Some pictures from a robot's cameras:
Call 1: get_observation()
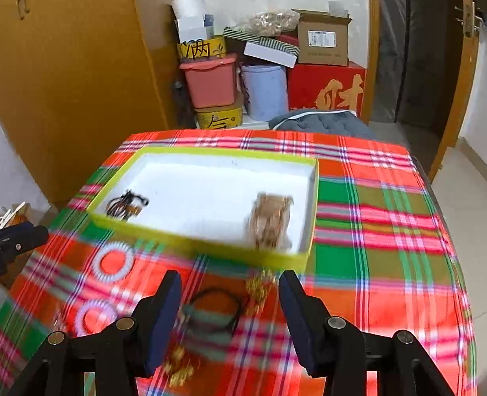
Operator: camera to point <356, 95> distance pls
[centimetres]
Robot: 104.1 centimetres.
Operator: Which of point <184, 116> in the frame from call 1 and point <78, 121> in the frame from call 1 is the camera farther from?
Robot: Point <184, 116> in the frame from call 1.
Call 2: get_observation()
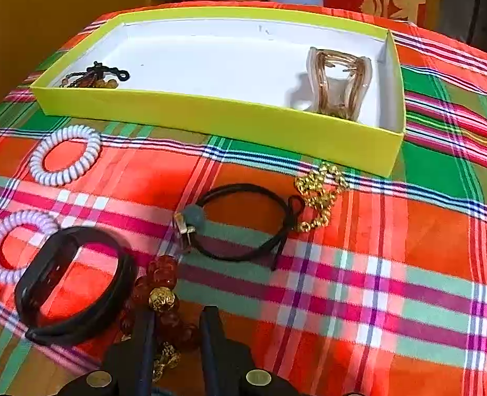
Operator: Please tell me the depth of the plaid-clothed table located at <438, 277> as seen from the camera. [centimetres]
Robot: 13.8 centimetres.
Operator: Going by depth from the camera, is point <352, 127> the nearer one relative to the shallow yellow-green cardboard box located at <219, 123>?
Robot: Yep.
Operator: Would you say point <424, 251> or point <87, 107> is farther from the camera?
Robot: Point <87, 107>.
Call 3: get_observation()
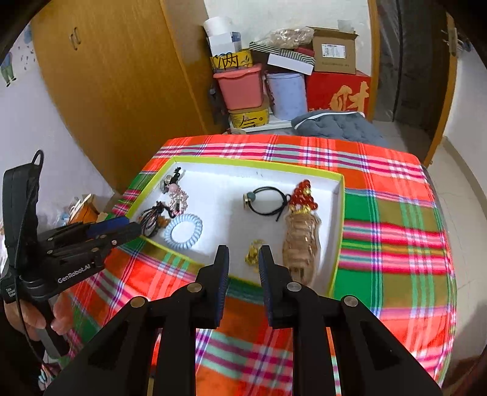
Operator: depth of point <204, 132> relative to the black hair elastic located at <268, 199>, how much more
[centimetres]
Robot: 47.1 centimetres.
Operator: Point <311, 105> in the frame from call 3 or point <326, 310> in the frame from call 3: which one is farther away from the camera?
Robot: Point <311, 105> in the frame from call 3.
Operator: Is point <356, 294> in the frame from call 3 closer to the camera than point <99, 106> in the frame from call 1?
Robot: Yep.
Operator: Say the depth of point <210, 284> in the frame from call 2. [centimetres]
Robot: 14.2 centimetres.
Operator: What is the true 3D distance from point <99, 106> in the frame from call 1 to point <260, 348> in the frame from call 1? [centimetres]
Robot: 84.7 centimetres.
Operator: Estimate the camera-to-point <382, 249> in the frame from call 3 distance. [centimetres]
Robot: 17.1 centimetres.
